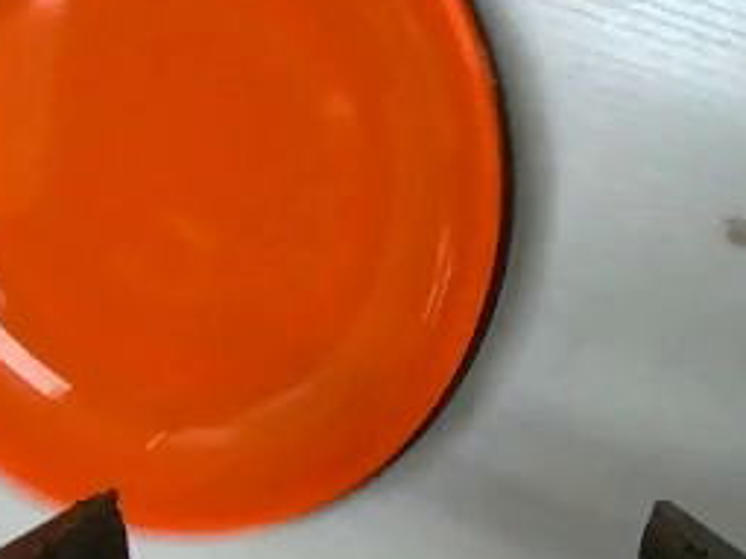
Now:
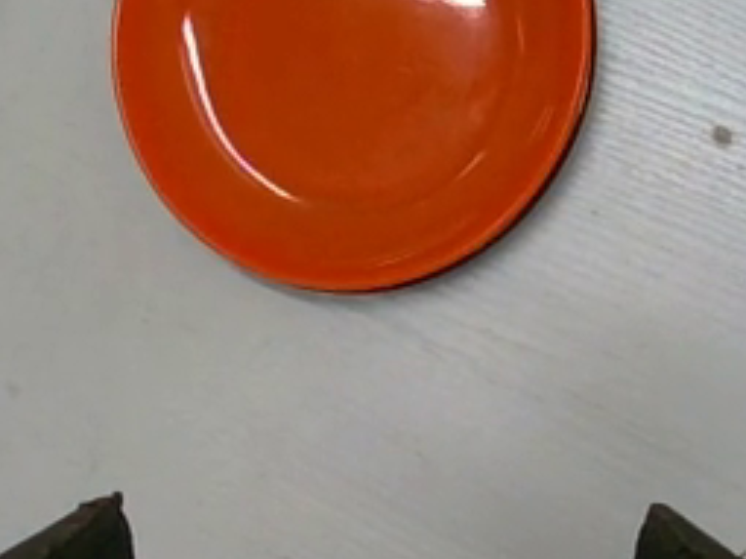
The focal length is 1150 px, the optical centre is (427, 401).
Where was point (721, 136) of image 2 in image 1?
[739, 232]
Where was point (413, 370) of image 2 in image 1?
out of view
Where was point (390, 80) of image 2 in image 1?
[226, 206]
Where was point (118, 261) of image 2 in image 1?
out of view
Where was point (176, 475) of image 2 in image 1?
out of view
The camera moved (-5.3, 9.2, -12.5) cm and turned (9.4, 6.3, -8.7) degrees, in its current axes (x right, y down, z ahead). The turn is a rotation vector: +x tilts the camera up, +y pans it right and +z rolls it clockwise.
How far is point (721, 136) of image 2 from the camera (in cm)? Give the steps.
Same point in image 1: (739, 232)
Lens distortion: small
Corrected for the turn = (739, 232) rotated by (-9.4, -6.3, 8.7) degrees = (612, 461)
Shift in y = 461 - 136 = 325 px
Pixels from centre = 461 - 401 = 60 px
Depth = (focal length * move down - pixels from centre * move ahead) / shift = (1150 * 9.2 - 60 * (-12.5)) / 325 = (10580 - (-750)) / 325 = 11330 / 325 = 34.9 cm
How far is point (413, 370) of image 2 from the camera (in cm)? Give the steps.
Same point in image 1: out of view, so can't triangulate
Depth: about 37.4 cm
